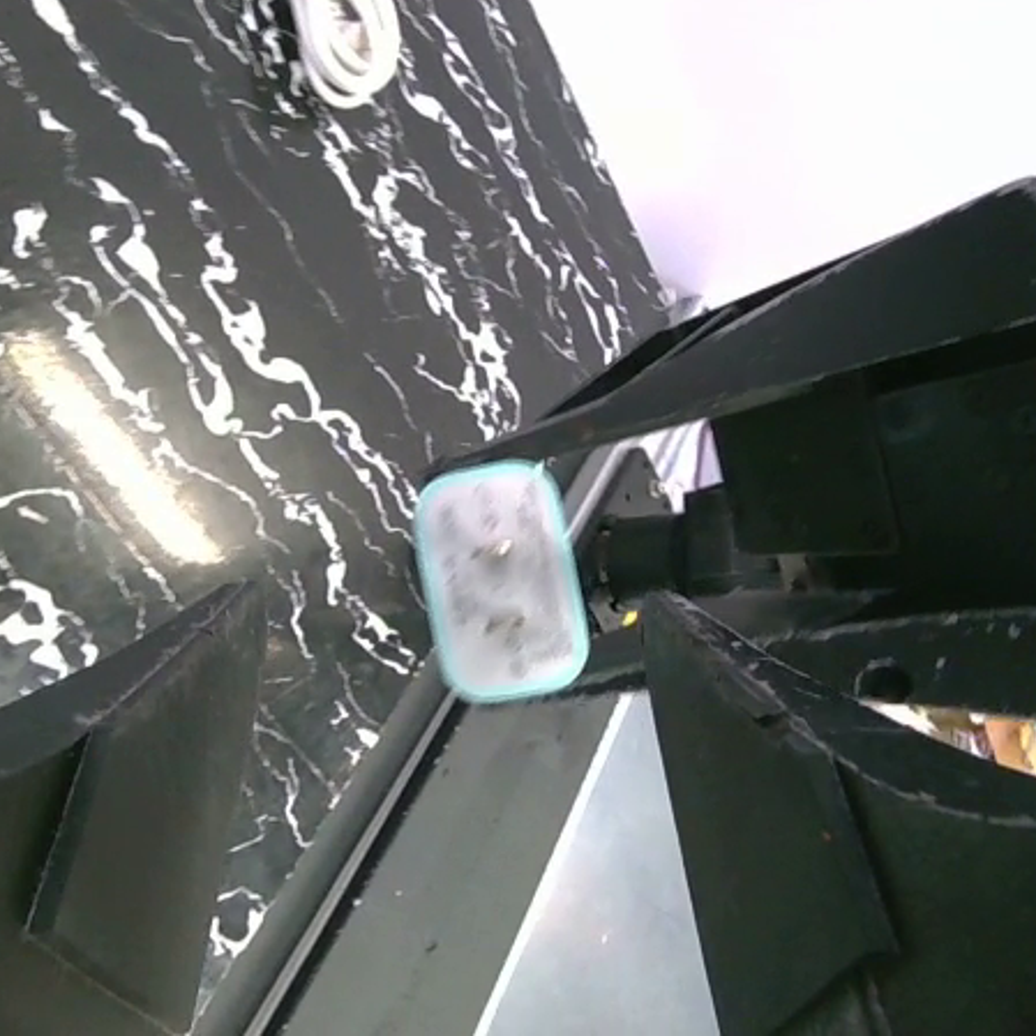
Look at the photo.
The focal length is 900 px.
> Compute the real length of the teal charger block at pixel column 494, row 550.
~0.042 metres.
